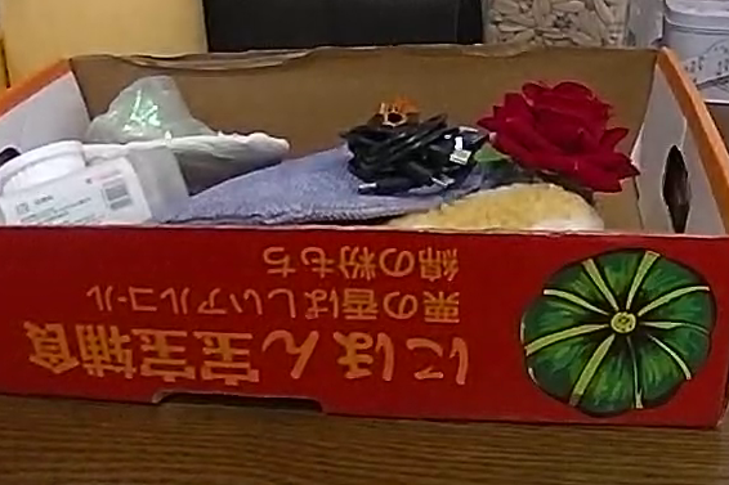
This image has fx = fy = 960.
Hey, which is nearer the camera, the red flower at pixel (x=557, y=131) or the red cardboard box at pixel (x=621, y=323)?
The red cardboard box
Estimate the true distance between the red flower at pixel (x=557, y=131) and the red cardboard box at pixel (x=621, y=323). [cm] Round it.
Around 8 cm
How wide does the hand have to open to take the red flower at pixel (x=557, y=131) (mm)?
Around 50 mm
